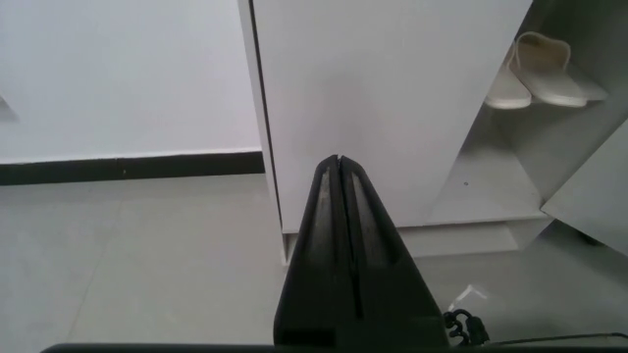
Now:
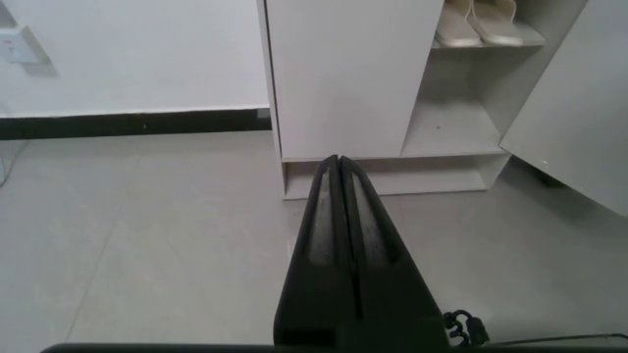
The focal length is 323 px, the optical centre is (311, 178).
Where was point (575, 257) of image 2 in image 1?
out of view
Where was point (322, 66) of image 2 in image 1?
[331, 139]
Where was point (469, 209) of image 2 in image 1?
[500, 275]
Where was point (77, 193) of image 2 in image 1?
[43, 256]
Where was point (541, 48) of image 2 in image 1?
[600, 103]
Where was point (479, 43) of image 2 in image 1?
[529, 102]
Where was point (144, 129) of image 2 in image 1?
[124, 174]
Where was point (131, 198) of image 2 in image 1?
[106, 262]
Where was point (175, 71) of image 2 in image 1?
[155, 113]
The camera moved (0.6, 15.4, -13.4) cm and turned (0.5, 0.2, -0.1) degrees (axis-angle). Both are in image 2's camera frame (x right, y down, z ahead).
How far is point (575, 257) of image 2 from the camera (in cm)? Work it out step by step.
In image 1: out of view, so can't triangulate
Estimated depth ≈ 79.4 cm
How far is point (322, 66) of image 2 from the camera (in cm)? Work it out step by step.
In image 1: (331, 139)
Lens distortion: small
Without the rotation = (331, 139) rotated by (-0.5, -0.2, 0.1) degrees = (330, 142)
Shift in y = 142 − 66 = 76 px
Pixels from centre = 142 − 178 = -36 px
Depth = (focal length × move down − pixels from centre × move ahead) ÷ shift = (323 × 15.4 − (-36) × (-13.4)) ÷ 76 = (4974.2 − 482.4) ÷ 76 = 4491.8 ÷ 76 = 59.1 cm
